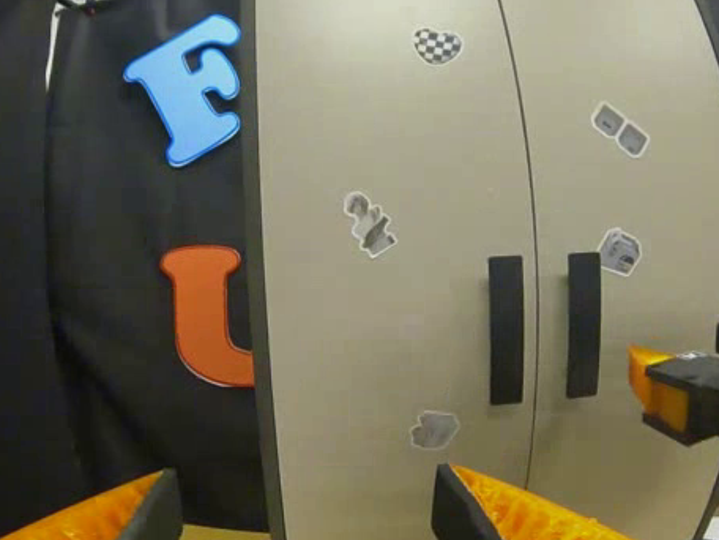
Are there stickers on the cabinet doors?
Yes, there are several.

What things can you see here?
I can see a beige cabinet with dark handles and stickers, a blue letter and a reddish-orange letter on a dark backdrop, and some orange and black gripper parts.

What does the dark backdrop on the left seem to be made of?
It looks like black fabric.

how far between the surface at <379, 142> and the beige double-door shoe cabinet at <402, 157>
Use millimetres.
about 26 mm

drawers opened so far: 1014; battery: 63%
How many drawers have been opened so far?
1014 drawers.

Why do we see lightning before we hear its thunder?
Light travels much faster than sound, so the flash reaches us first.

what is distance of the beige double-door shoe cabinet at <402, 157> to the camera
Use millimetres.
about 443 mm

